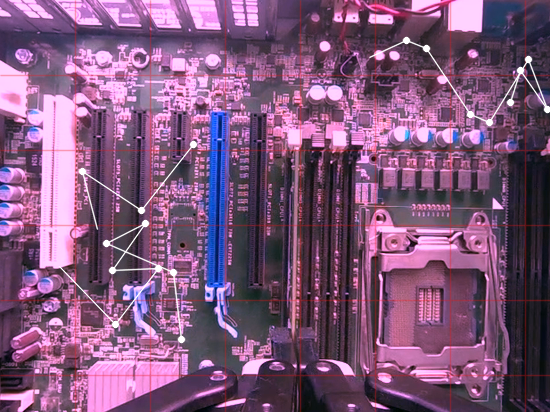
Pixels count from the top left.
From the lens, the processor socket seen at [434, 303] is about one hundred ninety-two millimetres away.
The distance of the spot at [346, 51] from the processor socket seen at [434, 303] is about one hundred forty-two millimetres.
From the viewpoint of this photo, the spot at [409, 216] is one hundred ninety-four millimetres away.
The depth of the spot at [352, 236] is one hundred ninety millimetres.
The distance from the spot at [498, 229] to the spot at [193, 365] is one hundred eighty-five millimetres.
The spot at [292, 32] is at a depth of one hundred ninety-two millimetres.
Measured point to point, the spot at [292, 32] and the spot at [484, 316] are one hundred ninety millimetres apart.
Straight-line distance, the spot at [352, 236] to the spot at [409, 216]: thirty-five millimetres.
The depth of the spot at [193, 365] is one hundred eighty-nine millimetres.
